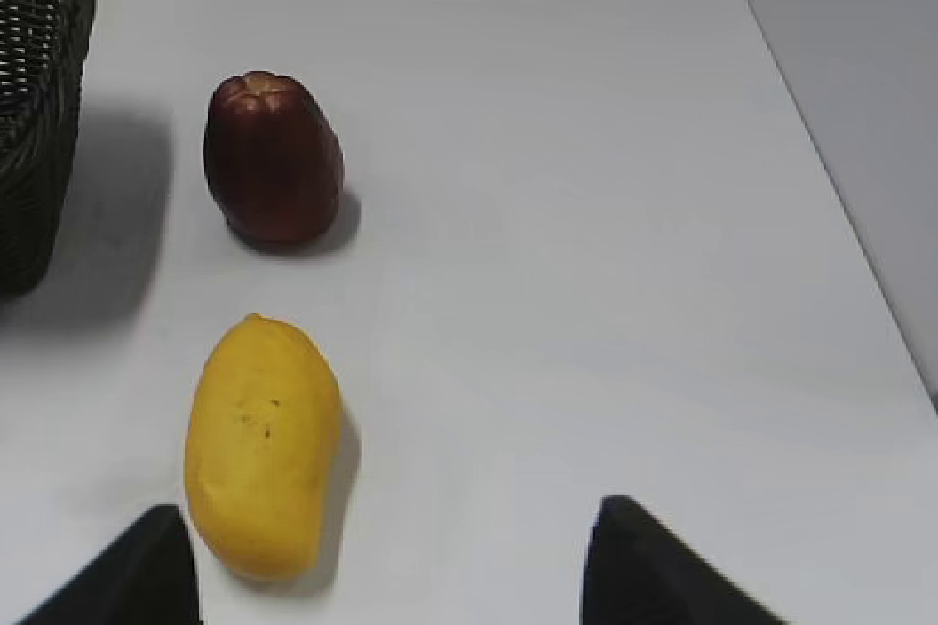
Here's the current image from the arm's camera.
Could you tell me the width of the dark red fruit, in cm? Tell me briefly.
It's about 7.5 cm across.
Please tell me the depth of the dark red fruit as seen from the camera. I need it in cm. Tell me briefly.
It's roughly 45.0 cm from the lens.
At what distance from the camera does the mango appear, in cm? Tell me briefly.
I'd say 34.9 cm.
